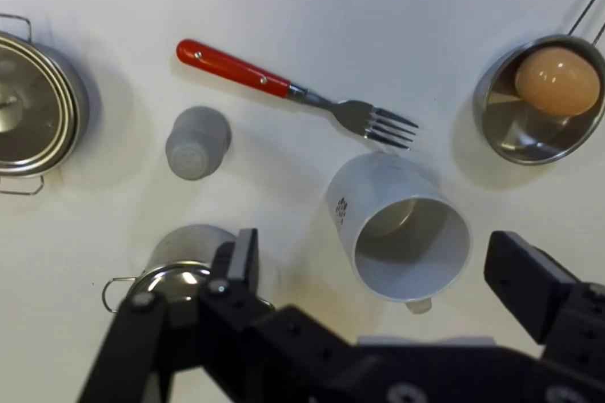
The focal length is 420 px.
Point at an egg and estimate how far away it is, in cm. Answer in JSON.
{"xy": [557, 82], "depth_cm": 29.3}
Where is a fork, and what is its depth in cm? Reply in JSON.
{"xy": [296, 93], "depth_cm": 32.0}
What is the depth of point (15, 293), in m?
0.381
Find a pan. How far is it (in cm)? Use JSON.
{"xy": [526, 140], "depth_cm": 33.5}
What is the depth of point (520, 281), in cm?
14.0
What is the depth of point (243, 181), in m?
0.354
